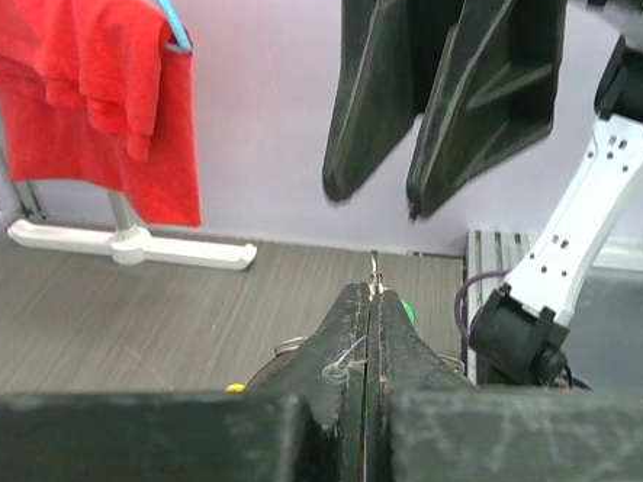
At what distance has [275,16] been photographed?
71.7cm

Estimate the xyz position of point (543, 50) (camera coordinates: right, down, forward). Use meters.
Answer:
(0.076, -0.066, 0.188)

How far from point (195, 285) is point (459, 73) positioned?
0.667 m

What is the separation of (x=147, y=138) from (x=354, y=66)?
46.7 centimetres

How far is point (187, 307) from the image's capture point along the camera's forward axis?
75.4 centimetres

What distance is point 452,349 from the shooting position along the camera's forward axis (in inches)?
26.49

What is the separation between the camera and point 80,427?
0.036 m

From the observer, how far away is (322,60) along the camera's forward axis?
0.739 meters

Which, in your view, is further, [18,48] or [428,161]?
[18,48]

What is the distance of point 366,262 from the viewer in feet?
2.660

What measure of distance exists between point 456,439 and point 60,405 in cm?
2.5

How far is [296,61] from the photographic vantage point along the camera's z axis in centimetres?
74.8

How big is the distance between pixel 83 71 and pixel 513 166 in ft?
1.777

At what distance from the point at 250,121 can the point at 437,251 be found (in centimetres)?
34.2

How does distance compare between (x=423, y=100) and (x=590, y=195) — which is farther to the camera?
(x=590, y=195)

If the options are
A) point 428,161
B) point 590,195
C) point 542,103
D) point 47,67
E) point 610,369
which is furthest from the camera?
point 610,369

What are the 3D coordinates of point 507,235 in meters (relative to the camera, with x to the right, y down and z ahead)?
(0.280, -0.008, 0.837)

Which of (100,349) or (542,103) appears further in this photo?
(100,349)

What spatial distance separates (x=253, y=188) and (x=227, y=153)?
0.066m

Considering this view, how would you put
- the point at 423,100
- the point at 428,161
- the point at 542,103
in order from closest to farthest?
the point at 428,161
the point at 542,103
the point at 423,100

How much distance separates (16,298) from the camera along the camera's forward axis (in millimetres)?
782

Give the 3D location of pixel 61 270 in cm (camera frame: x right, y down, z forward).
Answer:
(-36.0, 4.1, 82.4)

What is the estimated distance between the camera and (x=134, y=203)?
688 millimetres
